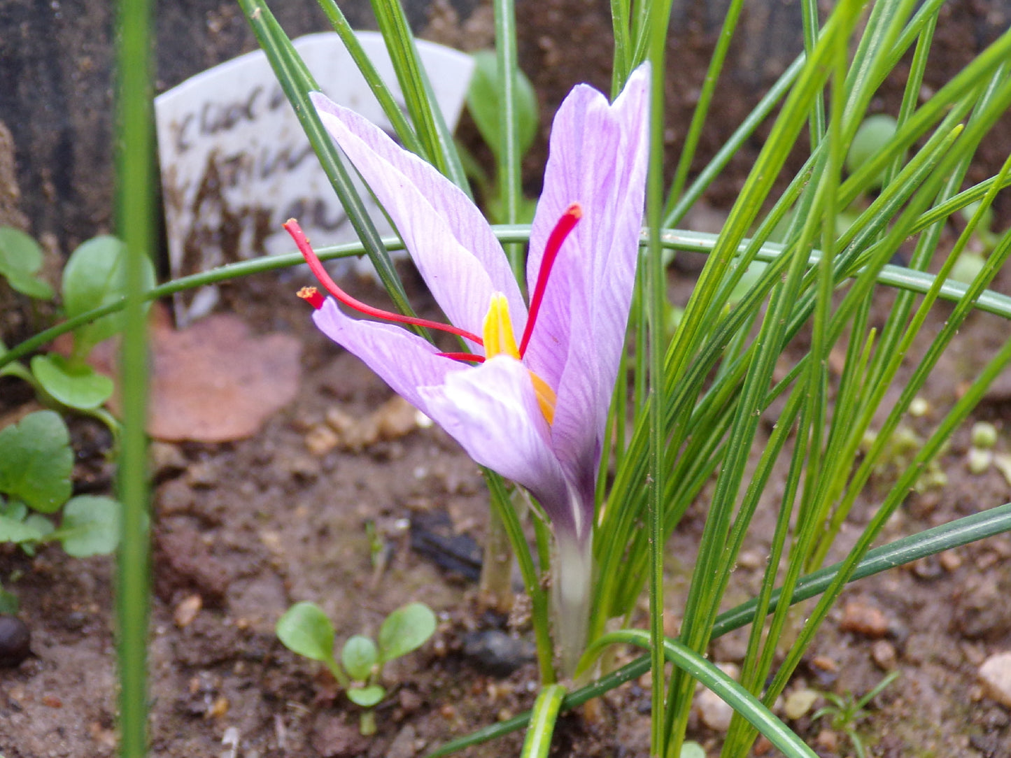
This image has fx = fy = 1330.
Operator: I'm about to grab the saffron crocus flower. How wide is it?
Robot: 0.031 m
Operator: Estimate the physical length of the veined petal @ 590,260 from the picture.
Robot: 0.041 m
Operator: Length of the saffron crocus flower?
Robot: 0.057 m
